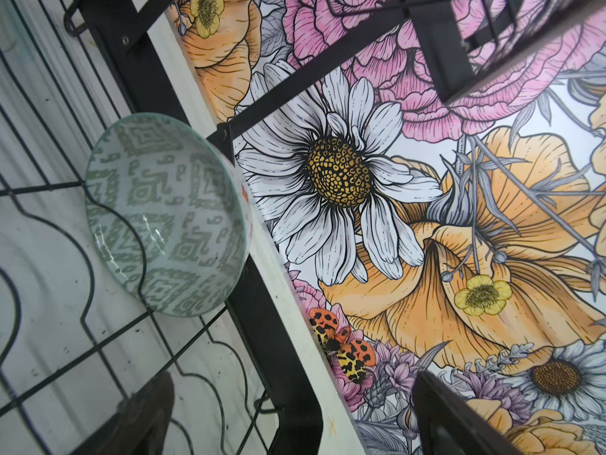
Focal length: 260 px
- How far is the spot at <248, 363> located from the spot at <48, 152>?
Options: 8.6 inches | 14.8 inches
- 8.6 inches
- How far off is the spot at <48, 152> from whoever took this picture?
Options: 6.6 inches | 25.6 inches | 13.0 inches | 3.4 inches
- 6.6 inches
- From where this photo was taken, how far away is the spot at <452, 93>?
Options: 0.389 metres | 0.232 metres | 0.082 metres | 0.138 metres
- 0.138 metres
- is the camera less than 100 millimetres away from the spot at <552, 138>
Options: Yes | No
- No
